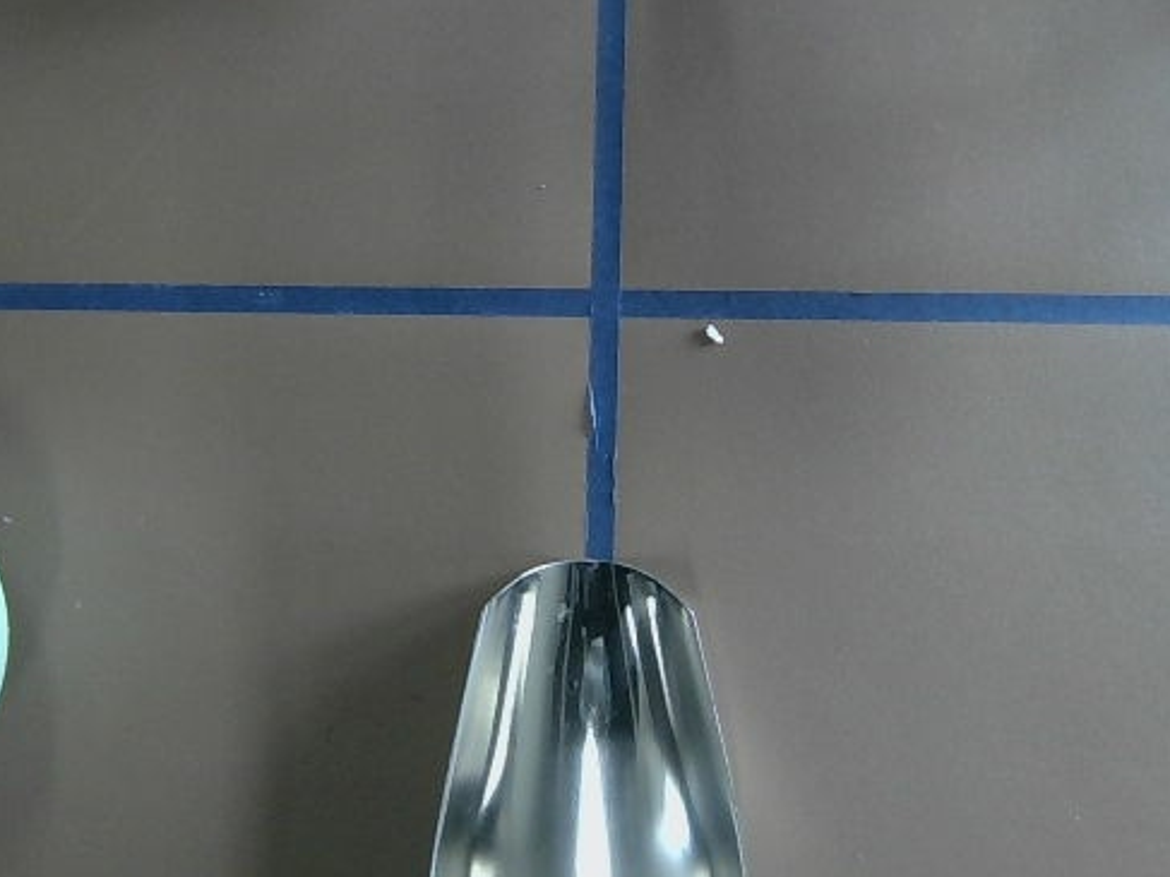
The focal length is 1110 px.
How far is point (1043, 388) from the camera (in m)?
0.378
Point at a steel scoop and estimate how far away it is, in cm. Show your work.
Location: (589, 803)
Opposite edges: (455, 747), (721, 747)
Apparent span = 721 - 455 = 266 px
Physical span ~ 8.6 cm
Distance from the camera = focal length * physical span / apparent span = 1110 * 8.6 / 266 = 35.9 cm
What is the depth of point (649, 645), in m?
0.368
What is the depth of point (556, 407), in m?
0.388
